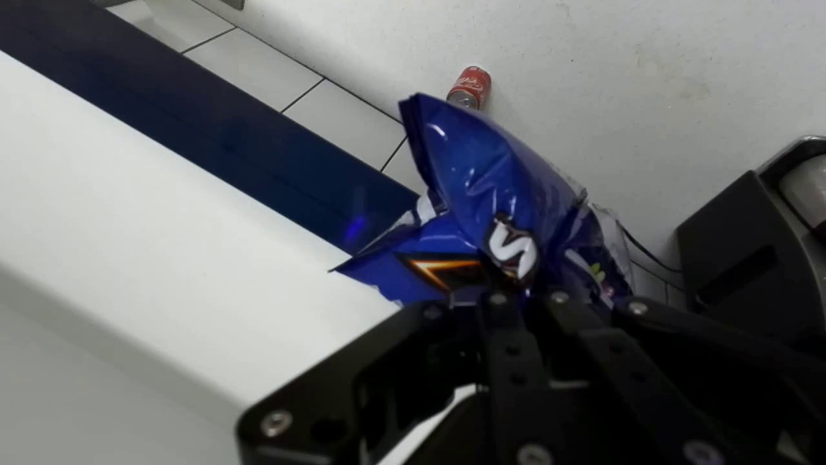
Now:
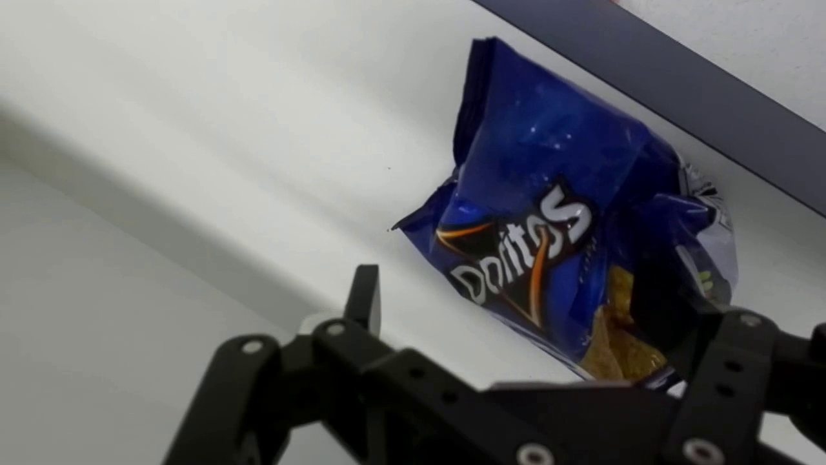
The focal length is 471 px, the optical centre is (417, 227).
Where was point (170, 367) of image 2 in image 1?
[47, 436]
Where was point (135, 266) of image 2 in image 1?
[23, 344]
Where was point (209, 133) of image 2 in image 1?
[76, 241]
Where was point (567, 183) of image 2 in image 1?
moved
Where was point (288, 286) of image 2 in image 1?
[157, 358]
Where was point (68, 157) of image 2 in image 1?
out of view
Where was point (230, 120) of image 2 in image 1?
[90, 234]
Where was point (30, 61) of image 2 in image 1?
out of view
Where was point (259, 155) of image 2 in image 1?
[116, 260]
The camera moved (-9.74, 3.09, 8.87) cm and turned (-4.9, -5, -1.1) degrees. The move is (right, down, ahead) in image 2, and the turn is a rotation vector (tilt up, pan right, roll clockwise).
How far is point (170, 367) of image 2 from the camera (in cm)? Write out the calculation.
Match in image 1: (47, 436)
Lens distortion: small
Corrected for the turn = (47, 436) rotated by (4.9, 5, 1.1) degrees = (116, 373)
Disparity in x = 116 - 170 = -54 px
Pixels from centre = 116 - 417 = -301 px
Depth = (focal length * move right - pixels from centre * move ahead) / disparity = (471 * (-9.74) - (-301) * 8.87) / (-54) = (-4587.54 - (-2669.87)) / (-54) = -1917.67 / (-54) = 35.5 cm
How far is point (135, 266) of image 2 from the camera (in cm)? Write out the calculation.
Match in image 1: (23, 344)
Lens distortion: small
Corrected for the turn = (23, 344) rotated by (4.9, 5, 1.1) degrees = (92, 289)
Disparity in x = 92 - 135 = -43 px
Pixels from centre = 92 - 417 = -325 px
Depth = (focal length * move right - pixels from centre * move ahead) / disparity = (471 * (-9.74) - (-325) * 8.87) / (-43) = (-4587.54 - (-2882.75)) / (-43) = -1704.79 / (-43) = 39.6 cm
